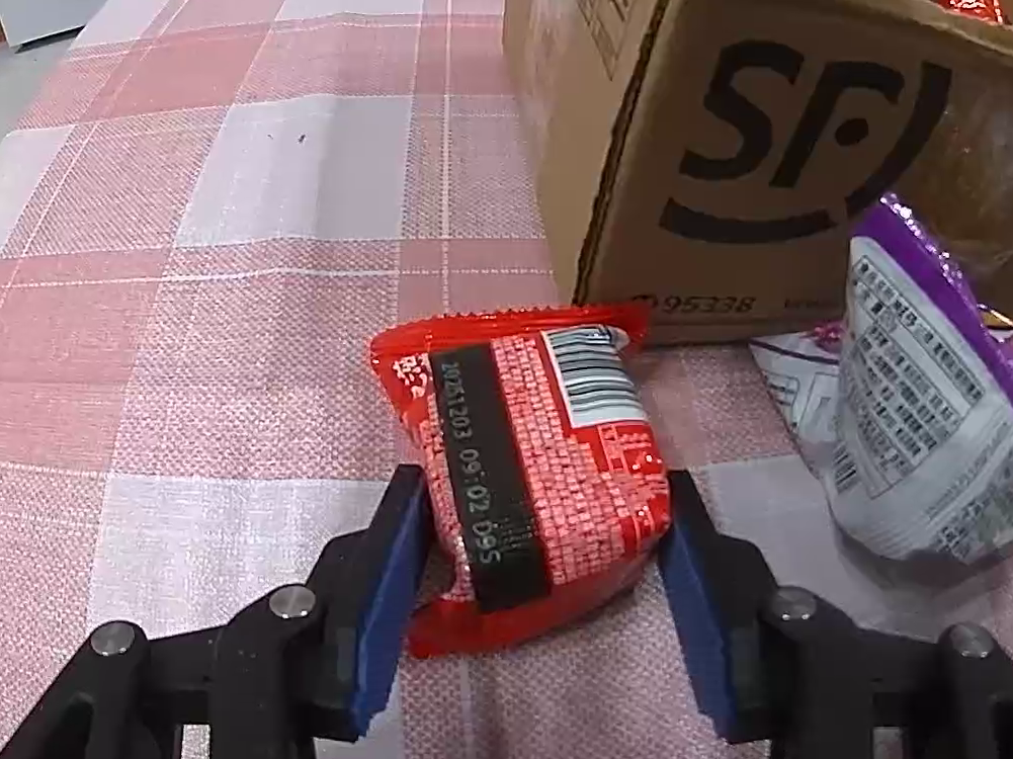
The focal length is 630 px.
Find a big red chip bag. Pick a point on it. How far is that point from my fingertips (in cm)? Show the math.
Where the fingertips would meet: at (541, 485), depth ~ 13.1 cm
Big red chip bag: at (546, 476), depth ~ 10.9 cm
Forward = object depth - fingertip depth = 10.9 - 13.1 = -2.2 cm
Right of the fingertips ~ 0.1 cm
Down from the fingertips ~ -0.7 cm
Distance = sqrt(forward**2 + right**2 + down**2) = sqrt((-2.2)**2 + 0.1**2 + (-0.7)**2) = 2.3 cm
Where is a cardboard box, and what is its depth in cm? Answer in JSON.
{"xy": [714, 106], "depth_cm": 9.9}
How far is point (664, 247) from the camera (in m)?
0.129
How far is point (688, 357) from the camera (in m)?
0.164
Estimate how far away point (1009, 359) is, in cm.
9.8
